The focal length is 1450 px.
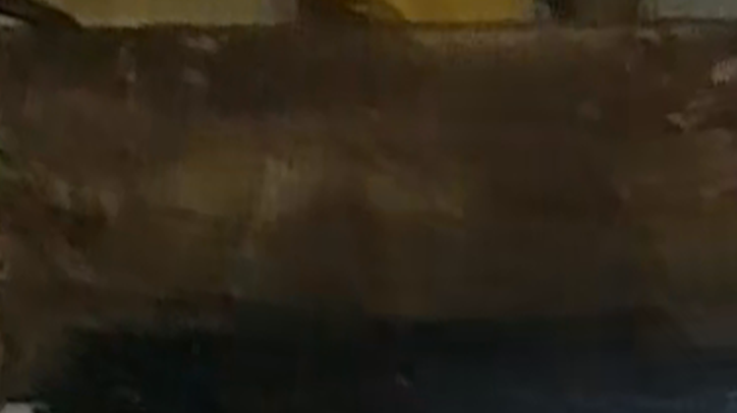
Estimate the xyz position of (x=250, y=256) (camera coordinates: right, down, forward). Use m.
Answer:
(-0.046, 0.019, 0.561)

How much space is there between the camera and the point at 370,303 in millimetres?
560

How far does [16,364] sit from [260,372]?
100 mm

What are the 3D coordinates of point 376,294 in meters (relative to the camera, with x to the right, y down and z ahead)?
(0.003, 0.033, 0.557)

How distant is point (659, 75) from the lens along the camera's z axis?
56.4cm

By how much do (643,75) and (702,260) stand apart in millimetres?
113

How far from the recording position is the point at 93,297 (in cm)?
57.2

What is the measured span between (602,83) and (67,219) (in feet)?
0.699

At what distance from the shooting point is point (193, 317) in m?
0.572

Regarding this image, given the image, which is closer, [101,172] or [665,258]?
[101,172]

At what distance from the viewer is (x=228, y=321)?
573 mm

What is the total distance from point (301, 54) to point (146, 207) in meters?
0.086

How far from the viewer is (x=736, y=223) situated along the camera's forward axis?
2.080 ft

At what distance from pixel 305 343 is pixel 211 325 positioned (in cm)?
3.8

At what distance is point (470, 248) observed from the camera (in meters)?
0.561

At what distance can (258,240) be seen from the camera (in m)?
0.557

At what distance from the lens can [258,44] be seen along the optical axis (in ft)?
1.753

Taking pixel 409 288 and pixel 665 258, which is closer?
pixel 409 288

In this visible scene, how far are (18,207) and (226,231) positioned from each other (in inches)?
3.27

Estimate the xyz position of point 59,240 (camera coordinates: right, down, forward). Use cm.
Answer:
(-12.1, 1.4, 56.3)
